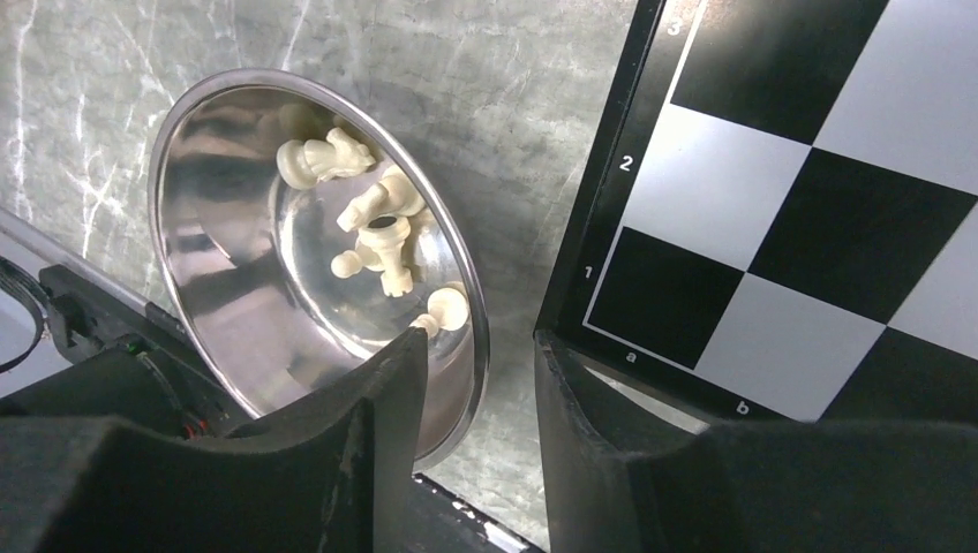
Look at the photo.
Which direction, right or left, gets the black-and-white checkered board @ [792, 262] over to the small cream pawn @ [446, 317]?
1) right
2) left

2)

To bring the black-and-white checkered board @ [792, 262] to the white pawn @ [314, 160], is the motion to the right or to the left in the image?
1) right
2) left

2)

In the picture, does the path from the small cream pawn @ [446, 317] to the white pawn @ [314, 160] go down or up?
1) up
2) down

1)

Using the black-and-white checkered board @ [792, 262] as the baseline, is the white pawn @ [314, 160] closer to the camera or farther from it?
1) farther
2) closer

1)

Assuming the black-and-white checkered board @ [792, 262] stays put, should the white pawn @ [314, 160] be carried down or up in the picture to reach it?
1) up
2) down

2)

